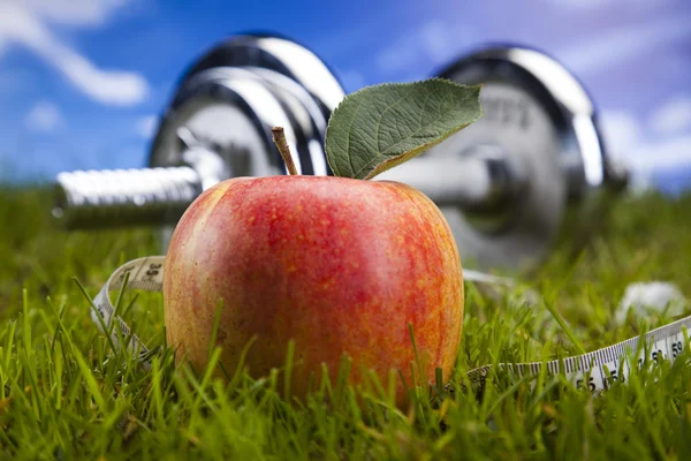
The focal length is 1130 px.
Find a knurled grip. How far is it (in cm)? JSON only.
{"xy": [124, 197], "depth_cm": 49.1}
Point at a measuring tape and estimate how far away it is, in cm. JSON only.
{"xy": [570, 367], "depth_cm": 34.0}
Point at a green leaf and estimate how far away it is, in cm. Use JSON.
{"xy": [396, 123], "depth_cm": 32.6}
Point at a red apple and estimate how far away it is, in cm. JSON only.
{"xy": [316, 279], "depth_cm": 30.0}
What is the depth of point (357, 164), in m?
0.326
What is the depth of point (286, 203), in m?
0.304
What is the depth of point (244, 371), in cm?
30.5
